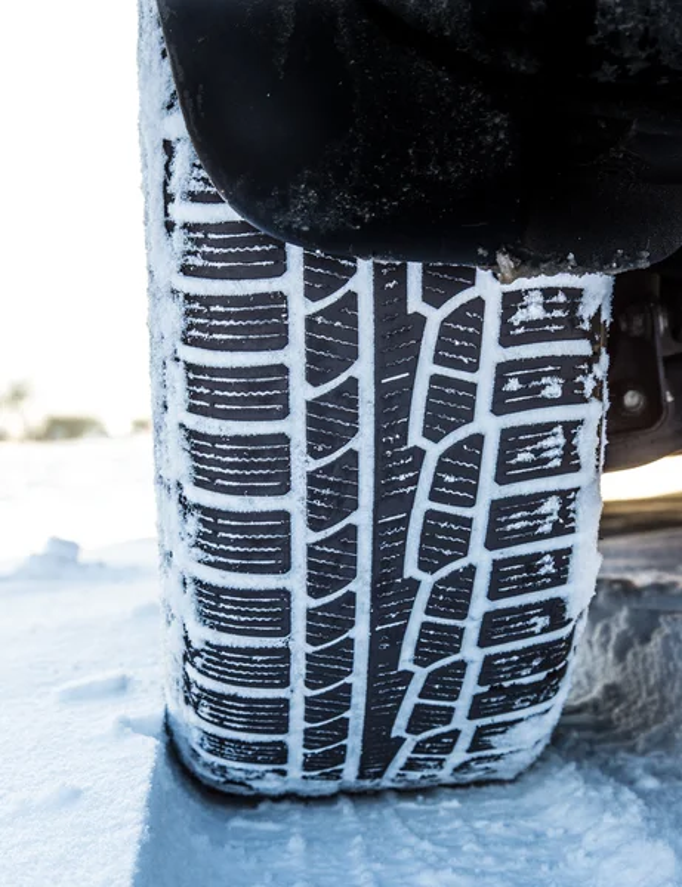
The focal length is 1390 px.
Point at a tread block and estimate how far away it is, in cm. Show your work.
Location: (231, 252)
Opposite edges: (184, 246), (286, 259)
Size in pixels = sqrt((286 - 184)^2 + (259 - 246)^2) = 103 px
True size ≈ 5.0 cm
Distance from the camera = focal length * true size / size in pixels = 1390 * 5.0 / 103 = 67.5 cm
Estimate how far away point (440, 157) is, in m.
0.58
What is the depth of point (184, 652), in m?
0.78
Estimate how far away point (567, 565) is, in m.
0.75
